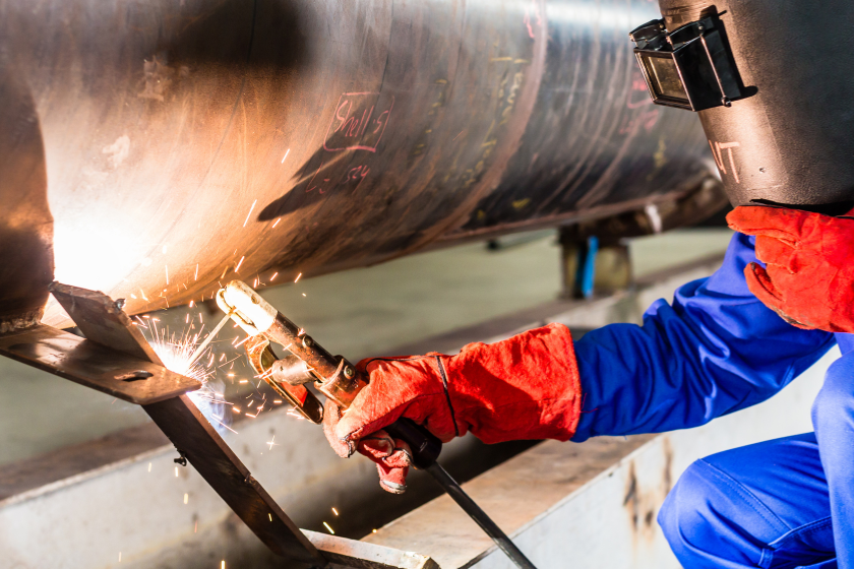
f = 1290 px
Between the orange welding glove at pixel x=463, y=397 and the black welding mask at pixel x=784, y=45, how far is it? Answer in a sentence.
Answer:
The Euclidean distance from the black welding mask at pixel x=784, y=45 to the orange welding glove at pixel x=463, y=397 measures 0.47 meters.
Tell me the distance from the viewpoint to the orange welding glove at pixel x=463, y=397. Answer in a sentence.
Answer:
From the lens, the orange welding glove at pixel x=463, y=397 is about 1.29 meters away.
Camera distance of the black welding mask at pixel x=784, y=45? Answer in a sentence.
Answer:
The photo places the black welding mask at pixel x=784, y=45 at a depth of 1.24 meters.
What's the distance to the metal support beam at pixel x=89, y=364 from the camera position? Answer in a sentence.
Answer:
The camera sees the metal support beam at pixel x=89, y=364 at a depth of 1.15 meters.
